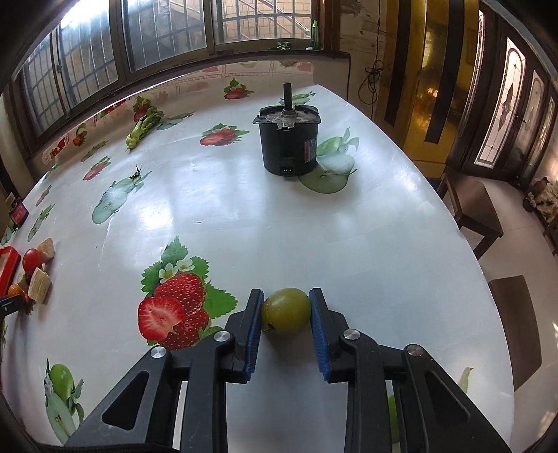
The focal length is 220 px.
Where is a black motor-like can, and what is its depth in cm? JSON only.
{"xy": [289, 138], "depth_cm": 17.8}
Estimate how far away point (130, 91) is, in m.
0.827
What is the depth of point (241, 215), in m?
0.178
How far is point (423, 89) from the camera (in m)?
0.727
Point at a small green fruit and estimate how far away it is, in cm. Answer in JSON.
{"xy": [286, 310], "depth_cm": 10.5}
